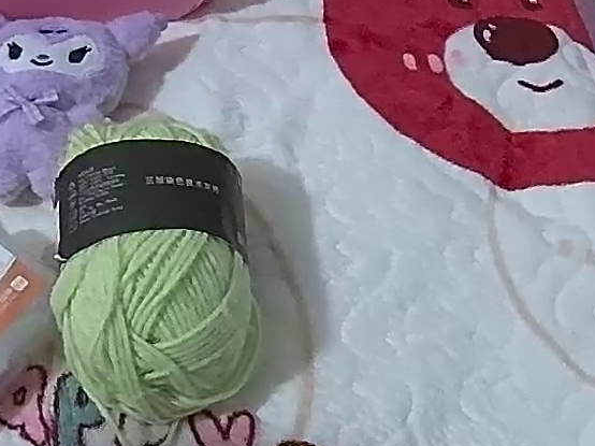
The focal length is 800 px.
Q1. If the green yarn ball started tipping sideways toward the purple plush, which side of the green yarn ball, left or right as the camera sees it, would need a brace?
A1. left

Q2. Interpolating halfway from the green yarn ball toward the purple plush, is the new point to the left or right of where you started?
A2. left

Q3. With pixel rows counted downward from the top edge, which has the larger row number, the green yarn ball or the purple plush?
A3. the green yarn ball

